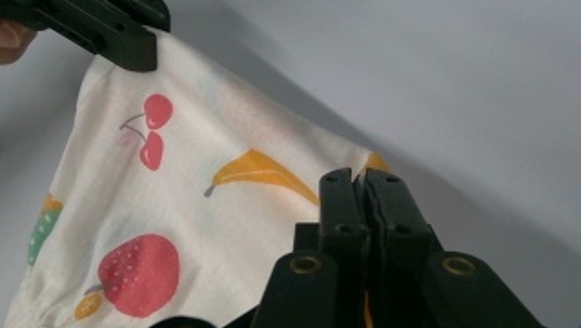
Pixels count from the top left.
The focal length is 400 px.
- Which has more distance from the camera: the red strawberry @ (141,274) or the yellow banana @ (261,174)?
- The farther one is the red strawberry.
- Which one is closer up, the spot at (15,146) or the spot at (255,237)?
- That would be the spot at (255,237).
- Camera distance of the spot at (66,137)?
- I'd say 10.1 in.
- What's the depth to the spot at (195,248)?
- Somewhere near 5.6 in.
